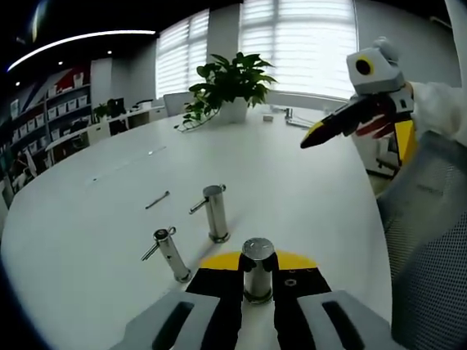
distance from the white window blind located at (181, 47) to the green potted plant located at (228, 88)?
~320.1 centimetres.
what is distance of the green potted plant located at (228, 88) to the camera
~69.6 centimetres.
